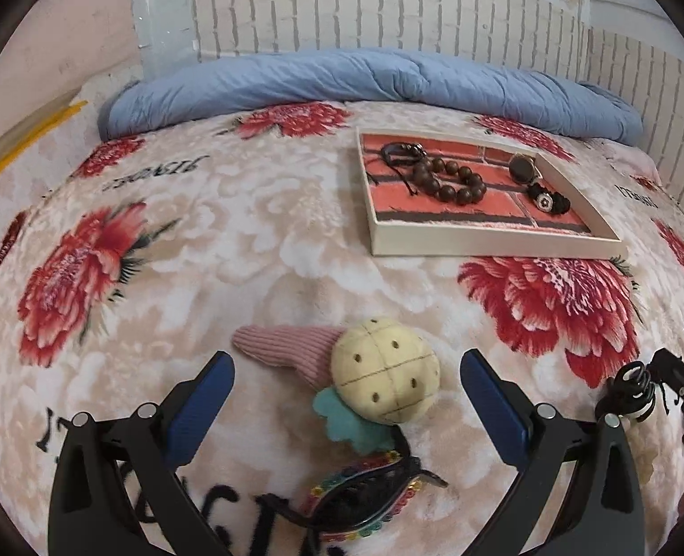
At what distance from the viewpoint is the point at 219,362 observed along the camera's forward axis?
3.89 inches

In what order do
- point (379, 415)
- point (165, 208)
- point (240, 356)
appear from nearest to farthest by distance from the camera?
point (379, 415) < point (240, 356) < point (165, 208)

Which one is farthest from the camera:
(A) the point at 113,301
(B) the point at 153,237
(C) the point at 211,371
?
(B) the point at 153,237

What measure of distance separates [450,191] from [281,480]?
0.299 m

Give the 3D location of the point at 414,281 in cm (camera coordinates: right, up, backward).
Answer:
(5.7, -0.3, -21.1)

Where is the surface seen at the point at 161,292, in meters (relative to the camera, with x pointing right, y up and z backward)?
(-0.156, -0.012, -0.203)

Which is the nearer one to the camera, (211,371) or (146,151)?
(211,371)

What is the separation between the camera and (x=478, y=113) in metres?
0.610

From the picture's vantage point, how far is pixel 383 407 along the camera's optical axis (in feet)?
0.397

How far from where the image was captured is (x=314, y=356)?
0.149 meters

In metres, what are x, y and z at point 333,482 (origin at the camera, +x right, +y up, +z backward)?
(-0.005, -0.098, -0.106)

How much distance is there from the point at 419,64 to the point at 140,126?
844 mm

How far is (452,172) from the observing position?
1.061 ft

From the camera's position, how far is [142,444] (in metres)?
0.049

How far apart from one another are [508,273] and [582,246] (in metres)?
0.120

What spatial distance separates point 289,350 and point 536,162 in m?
0.499

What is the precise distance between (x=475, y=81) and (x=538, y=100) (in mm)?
224

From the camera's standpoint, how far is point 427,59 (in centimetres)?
59.1

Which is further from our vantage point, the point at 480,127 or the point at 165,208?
the point at 480,127

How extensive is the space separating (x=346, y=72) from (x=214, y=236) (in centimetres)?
58.3

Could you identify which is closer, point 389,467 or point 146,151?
point 389,467

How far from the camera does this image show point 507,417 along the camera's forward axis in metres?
0.067

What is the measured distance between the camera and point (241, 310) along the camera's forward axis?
0.630 feet
